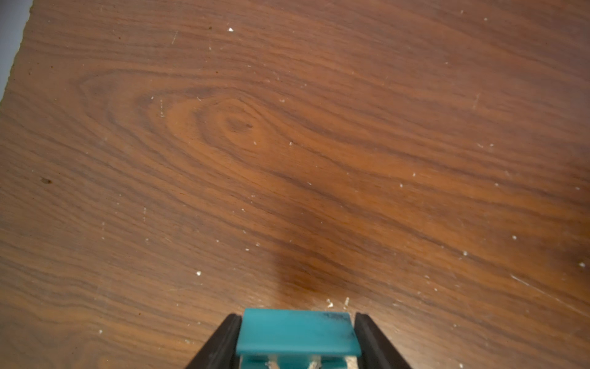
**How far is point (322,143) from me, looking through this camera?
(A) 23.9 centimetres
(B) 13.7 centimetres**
(B) 13.7 centimetres

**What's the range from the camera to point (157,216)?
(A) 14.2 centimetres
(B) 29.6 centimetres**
(A) 14.2 centimetres

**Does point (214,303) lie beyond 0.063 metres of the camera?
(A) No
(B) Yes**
(B) Yes

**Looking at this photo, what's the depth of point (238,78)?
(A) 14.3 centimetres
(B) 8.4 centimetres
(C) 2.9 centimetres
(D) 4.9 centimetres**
(A) 14.3 centimetres

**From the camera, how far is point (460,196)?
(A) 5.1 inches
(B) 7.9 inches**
(A) 5.1 inches

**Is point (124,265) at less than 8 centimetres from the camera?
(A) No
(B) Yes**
(A) No

